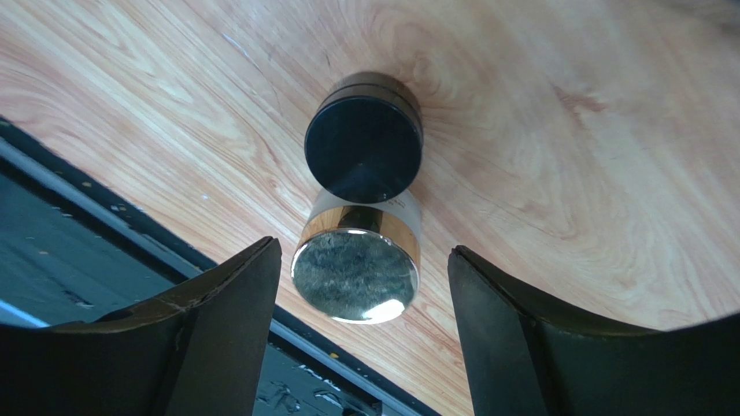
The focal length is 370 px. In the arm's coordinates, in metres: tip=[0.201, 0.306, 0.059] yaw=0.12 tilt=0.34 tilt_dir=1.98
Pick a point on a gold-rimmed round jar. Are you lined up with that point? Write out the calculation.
Gold-rimmed round jar: pixel (355, 260)
Going straight down, the gripper lands at: (363, 249)
Error right in the image ≈ -0.004 m
Error up in the image ≈ -0.006 m
Image right, in the arm's axes = (cos(yaw), sin(yaw)) = (cos(0.12), sin(0.12)) = (0.993, 0.120)
Image up, in the arm's axes = (-sin(yaw), cos(yaw)) = (-0.120, 0.993)
Move = error right × image right + error up × image up = -0.004 × (0.993, 0.120) + (-0.006) × (-0.120, 0.993) = (-0.003, -0.006) m
New position = tip + move = (0.201, 0.306) + (-0.003, -0.006) = (0.198, 0.300) m
Distance to move = √((-0.003)² + (-0.006)²) = 0.007 m
Lined up (within 0.02 m)? 0.007 < 0.02, so yes
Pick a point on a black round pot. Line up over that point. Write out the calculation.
Black round pot: pixel (365, 137)
Going straight down, the gripper lands at: (363, 249)
Error right in the image ≈ -0.001 m
Error up in the image ≈ 0.042 m
Image right, in the arm's axes = (cos(yaw), sin(yaw)) = (cos(0.12), sin(0.12)) = (0.993, 0.120)
Image up, in the arm's axes = (-sin(yaw), cos(yaw)) = (-0.120, 0.993)
Move = error right × image right + error up × image up = -0.001 × (0.993, 0.120) + 0.042 × (-0.120, 0.993) = (-0.006, 0.042) m
New position = tip + move = (0.201, 0.306) + (-0.006, 0.042) = (0.195, 0.348) m
Distance to move = √((-0.006)² + 0.042²) = 0.042 m
Lined up before the move (within 0.02 m)? 0.042 ≥ 0.02, so no
